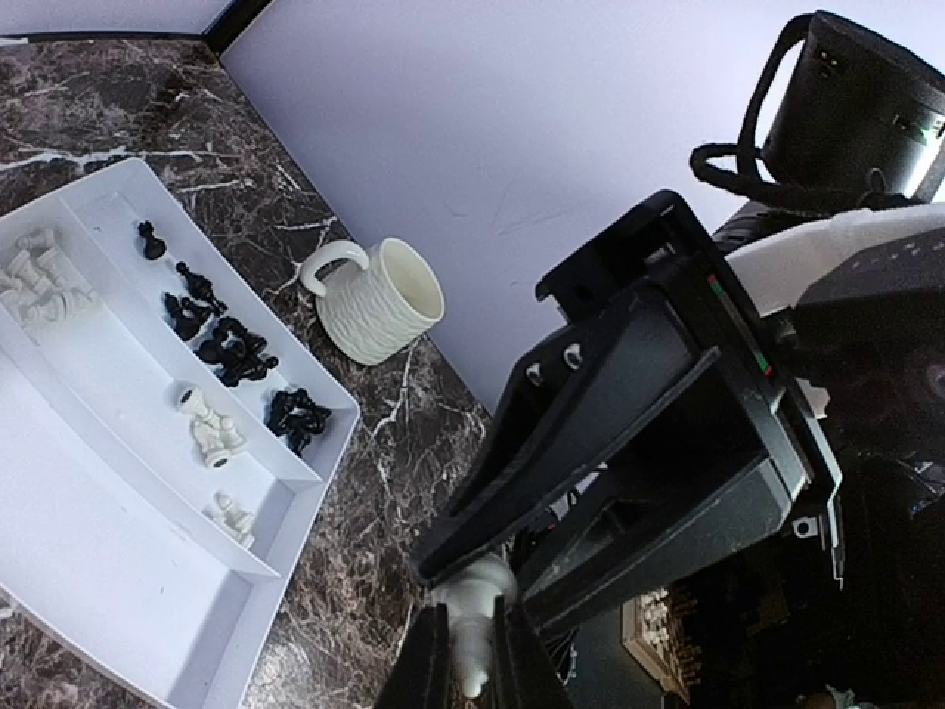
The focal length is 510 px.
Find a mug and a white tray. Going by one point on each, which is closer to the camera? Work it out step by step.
Mug: pixel (381, 299), depth ≈ 43.1 cm
White tray: pixel (120, 564), depth ≈ 21.1 cm
Depths: 21.1 < 43.1
Answer: white tray
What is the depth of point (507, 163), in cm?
58.1
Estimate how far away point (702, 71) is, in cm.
48.1
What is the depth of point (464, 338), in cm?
69.9
